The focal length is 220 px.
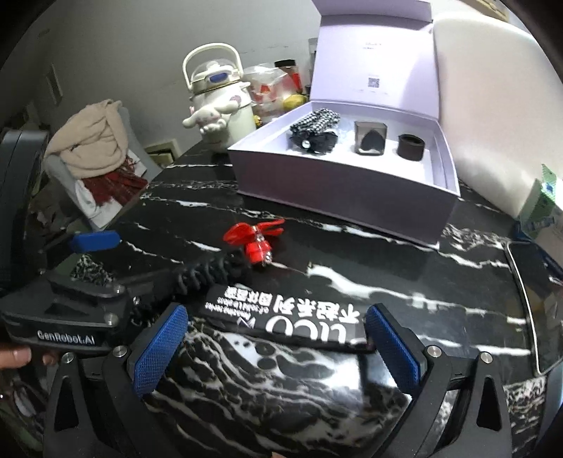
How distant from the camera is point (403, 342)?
0.07 meters

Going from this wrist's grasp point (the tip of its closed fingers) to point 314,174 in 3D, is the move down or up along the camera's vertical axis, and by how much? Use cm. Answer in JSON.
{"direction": "up", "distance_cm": 9.3}

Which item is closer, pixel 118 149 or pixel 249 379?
pixel 249 379

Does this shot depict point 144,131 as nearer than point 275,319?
No

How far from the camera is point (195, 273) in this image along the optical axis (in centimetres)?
14.4

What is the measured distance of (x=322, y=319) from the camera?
11.7 cm

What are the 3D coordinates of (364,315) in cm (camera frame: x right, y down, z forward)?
(5.0, 4.3, 11.4)

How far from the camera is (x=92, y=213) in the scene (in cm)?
58.7

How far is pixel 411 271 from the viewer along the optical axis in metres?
0.15

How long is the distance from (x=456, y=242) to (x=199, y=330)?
9.29 inches

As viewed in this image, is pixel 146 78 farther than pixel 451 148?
Yes

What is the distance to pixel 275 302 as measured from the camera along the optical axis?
0.425 feet

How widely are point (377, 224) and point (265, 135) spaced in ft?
0.57

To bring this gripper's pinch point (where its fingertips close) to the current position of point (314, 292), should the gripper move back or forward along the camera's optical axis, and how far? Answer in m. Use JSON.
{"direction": "forward", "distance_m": 0.022}

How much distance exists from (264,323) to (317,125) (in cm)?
25.1

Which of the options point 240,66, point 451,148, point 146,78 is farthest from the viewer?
point 146,78

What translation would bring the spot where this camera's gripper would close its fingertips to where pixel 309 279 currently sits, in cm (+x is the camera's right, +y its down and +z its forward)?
(2.3, -0.7, 3.0)

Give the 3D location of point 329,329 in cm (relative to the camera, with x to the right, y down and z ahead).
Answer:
(2.9, 5.0, 11.2)

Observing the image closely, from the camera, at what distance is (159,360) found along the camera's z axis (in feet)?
0.24

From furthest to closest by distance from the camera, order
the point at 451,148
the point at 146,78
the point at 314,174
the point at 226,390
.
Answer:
the point at 146,78, the point at 451,148, the point at 314,174, the point at 226,390

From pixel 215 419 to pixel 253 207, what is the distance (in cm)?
19.7

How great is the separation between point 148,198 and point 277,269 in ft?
0.84

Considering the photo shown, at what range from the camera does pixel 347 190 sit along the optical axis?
0.17 metres

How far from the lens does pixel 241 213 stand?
0.23 meters

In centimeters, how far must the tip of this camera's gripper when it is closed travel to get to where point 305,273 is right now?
4.1

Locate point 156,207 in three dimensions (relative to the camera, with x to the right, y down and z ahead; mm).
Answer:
(-170, -46, 270)

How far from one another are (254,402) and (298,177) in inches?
7.06
